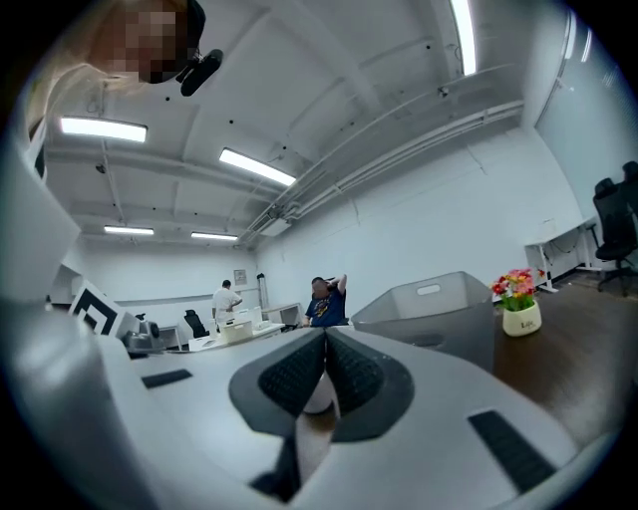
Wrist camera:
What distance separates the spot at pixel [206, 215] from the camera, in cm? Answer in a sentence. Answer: The range from the camera to the spot at pixel [206, 215] is 324.8 cm.
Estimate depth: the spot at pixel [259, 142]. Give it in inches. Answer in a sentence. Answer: Seen from the camera, the spot at pixel [259, 142] lies at a depth of 84.6 in.
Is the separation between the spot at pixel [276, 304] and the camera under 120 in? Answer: nope
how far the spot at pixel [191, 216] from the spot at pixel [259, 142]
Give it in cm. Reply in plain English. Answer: Straight-line distance, the spot at pixel [191, 216] to the spot at pixel [259, 142]: 257.4 cm.
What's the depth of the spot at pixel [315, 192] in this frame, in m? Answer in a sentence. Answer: In camera coordinates, the spot at pixel [315, 192] has a depth of 3.338 m.
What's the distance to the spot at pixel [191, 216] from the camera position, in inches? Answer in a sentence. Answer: The spot at pixel [191, 216] sits 116.8 in from the camera.
